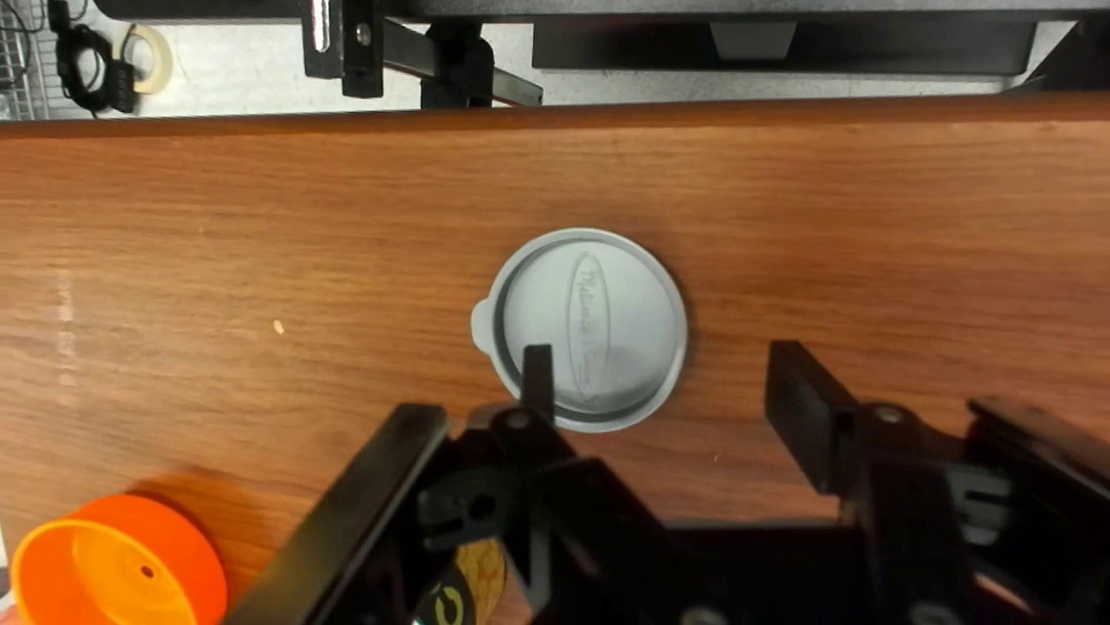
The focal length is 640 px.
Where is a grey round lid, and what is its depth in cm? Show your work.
Position in the image: (584, 296)
Edges: (502, 268), (673, 387)
Apparent size = √((673 − 502)² + (387 − 268)²) = 208 px
Actual size ≈ 6.6 cm
Distance = focal length × actual size / apparent size = 640 × 6.6 / 208 = 20.3 cm
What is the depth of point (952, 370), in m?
0.18
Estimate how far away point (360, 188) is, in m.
0.22
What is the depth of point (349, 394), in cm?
24.1
